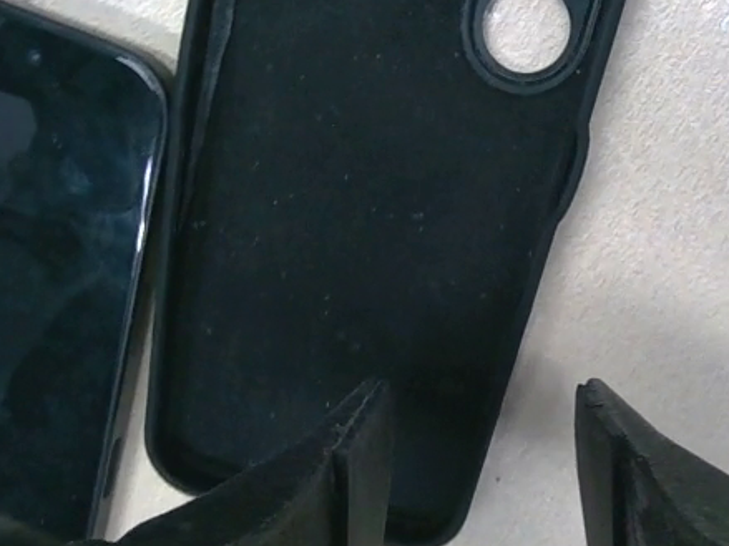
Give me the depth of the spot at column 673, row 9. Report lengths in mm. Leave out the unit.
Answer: 131
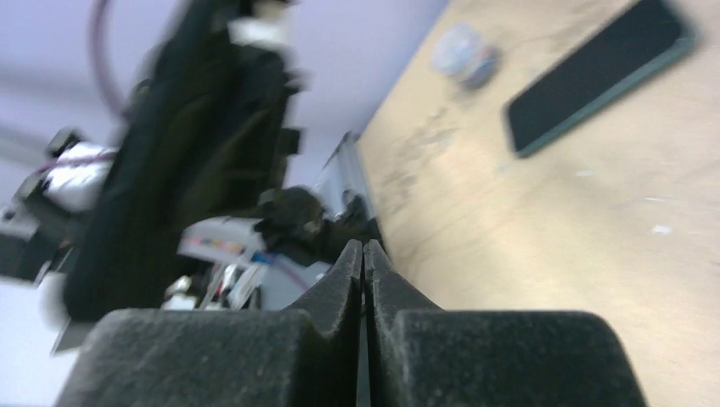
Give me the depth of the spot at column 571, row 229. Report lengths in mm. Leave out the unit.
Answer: 275
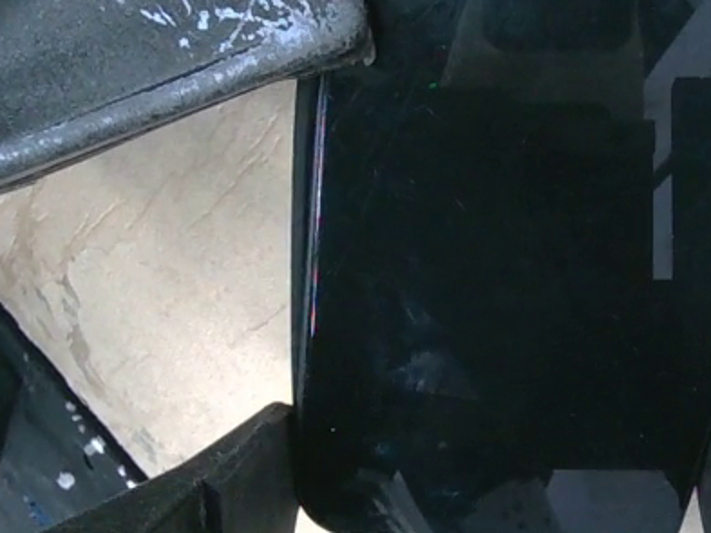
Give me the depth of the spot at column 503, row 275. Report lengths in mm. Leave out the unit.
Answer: 120
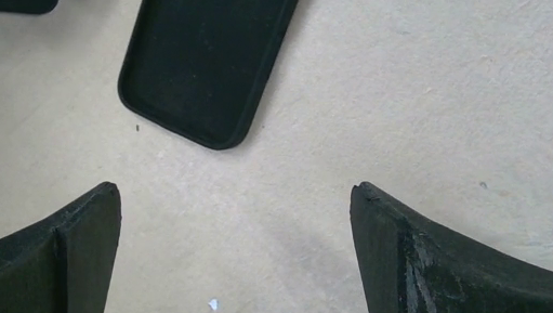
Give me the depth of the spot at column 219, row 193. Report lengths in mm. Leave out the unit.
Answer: 235
